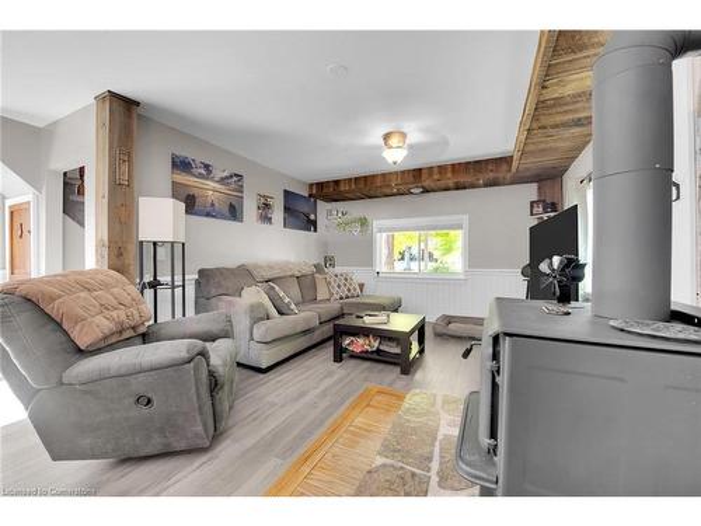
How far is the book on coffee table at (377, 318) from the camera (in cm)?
284.6
